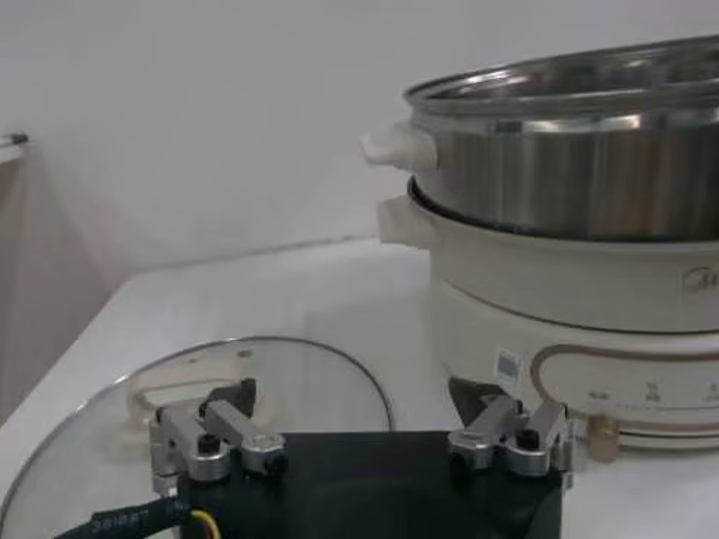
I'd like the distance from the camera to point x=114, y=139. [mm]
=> I'd say 620 millimeters.
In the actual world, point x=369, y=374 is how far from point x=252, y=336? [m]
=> 0.147 meters
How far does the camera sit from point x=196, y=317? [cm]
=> That's 54.4 centimeters.
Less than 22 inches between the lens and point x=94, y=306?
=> no
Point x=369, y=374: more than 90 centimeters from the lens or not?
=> no
